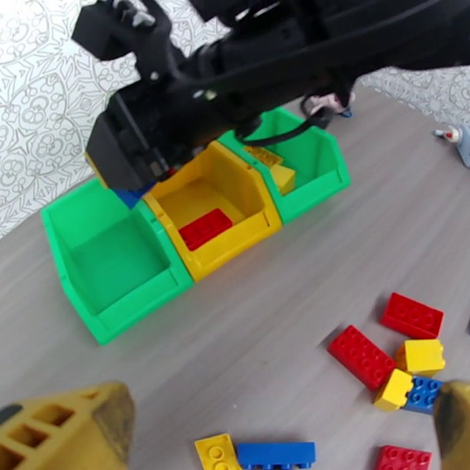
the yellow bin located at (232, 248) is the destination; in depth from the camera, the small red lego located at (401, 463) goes farther
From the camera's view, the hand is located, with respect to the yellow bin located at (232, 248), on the right.
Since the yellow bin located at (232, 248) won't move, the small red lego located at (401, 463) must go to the left in the image to meet it.
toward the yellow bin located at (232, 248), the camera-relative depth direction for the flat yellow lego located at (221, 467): farther
